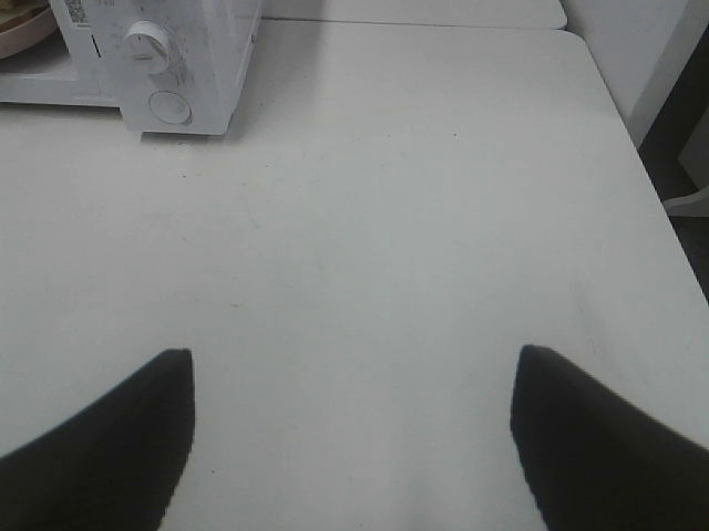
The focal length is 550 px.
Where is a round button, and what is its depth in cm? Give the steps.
Pixel: (168, 105)
Opposite edges: (150, 107), (189, 107)
Size in pixels = 189 - 150 = 39 px
Physical size ≈ 3.6 cm
Depth = focal length · physical size / size in pixels = 550 · 3.6 / 39 = 50.8 cm
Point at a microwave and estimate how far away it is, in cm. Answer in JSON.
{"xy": [166, 61], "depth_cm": 44.3}
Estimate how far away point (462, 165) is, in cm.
53.0
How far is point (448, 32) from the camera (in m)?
0.686
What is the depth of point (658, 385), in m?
0.389
